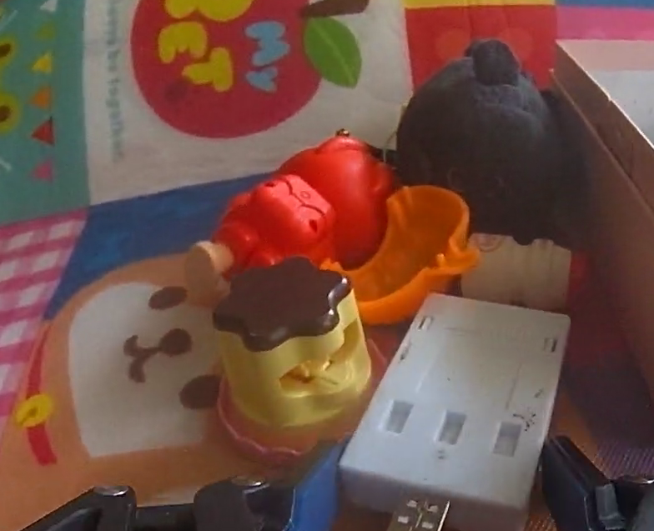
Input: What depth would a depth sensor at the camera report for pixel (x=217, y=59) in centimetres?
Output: 35.3 cm
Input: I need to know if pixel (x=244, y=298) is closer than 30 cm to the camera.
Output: yes
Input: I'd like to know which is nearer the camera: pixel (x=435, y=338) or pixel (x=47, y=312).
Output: pixel (x=435, y=338)
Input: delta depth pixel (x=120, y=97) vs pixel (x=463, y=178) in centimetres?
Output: 12.9 cm
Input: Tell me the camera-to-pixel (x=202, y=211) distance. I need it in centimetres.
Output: 32.1 cm
